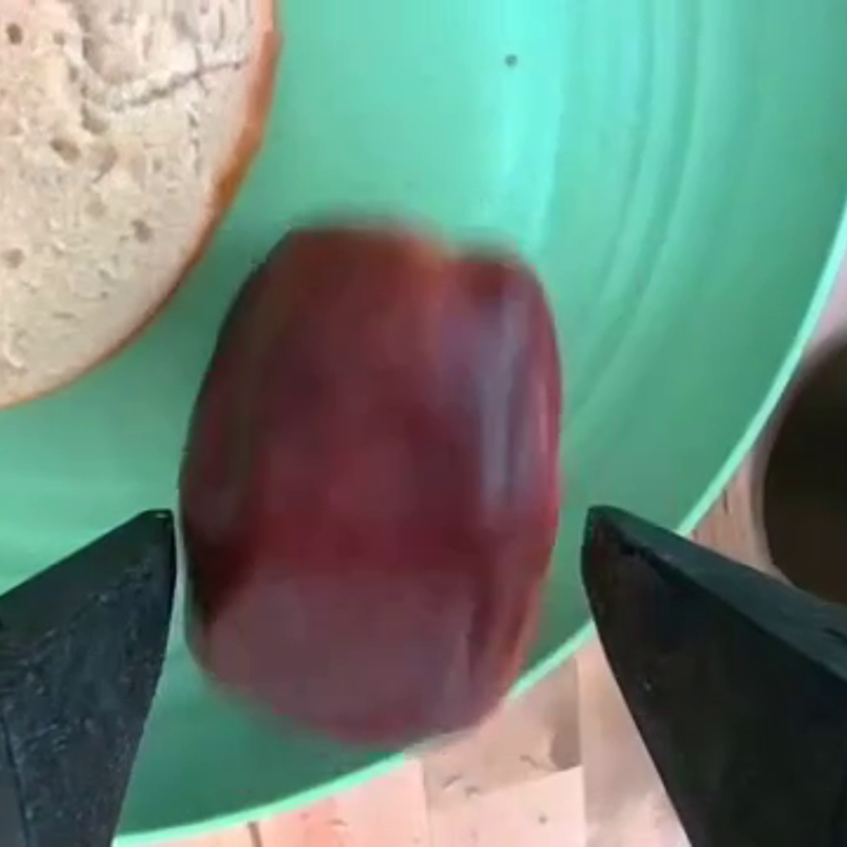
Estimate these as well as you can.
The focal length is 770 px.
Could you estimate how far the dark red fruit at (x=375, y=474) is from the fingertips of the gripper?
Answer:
18 mm
